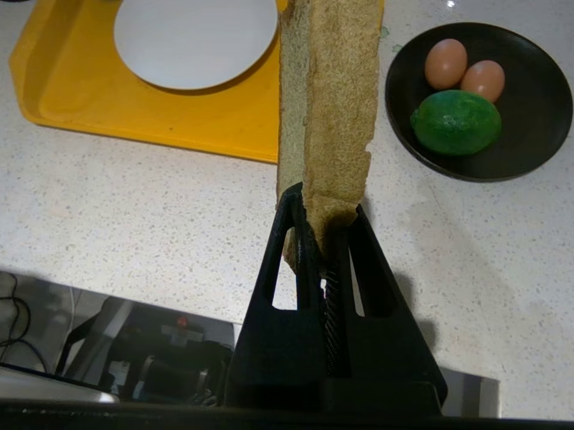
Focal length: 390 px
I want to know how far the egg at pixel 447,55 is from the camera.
16.3 inches
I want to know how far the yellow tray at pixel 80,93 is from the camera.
18.7 inches
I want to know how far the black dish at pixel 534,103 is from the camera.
16.9 inches
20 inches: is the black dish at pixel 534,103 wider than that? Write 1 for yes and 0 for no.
0
